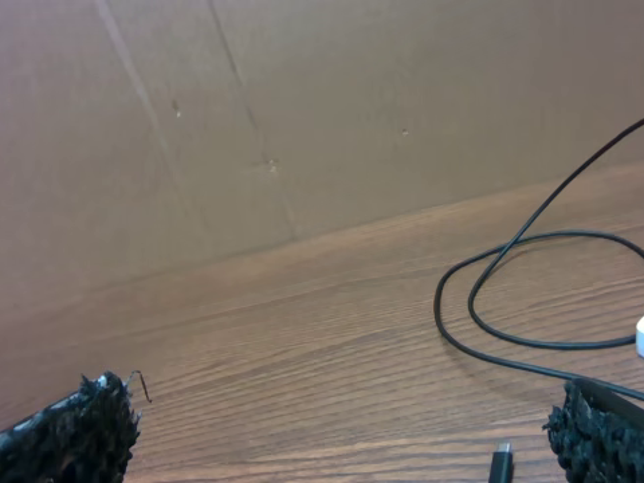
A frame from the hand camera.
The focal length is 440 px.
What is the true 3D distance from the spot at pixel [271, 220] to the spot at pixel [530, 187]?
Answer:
around 37 centimetres
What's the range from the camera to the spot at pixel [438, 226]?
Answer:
around 56 centimetres
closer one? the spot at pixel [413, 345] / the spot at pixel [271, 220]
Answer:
the spot at pixel [413, 345]
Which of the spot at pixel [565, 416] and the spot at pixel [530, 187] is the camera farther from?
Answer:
the spot at pixel [530, 187]
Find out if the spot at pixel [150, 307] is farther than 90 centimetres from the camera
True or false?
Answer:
false
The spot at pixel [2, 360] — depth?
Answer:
around 62 centimetres
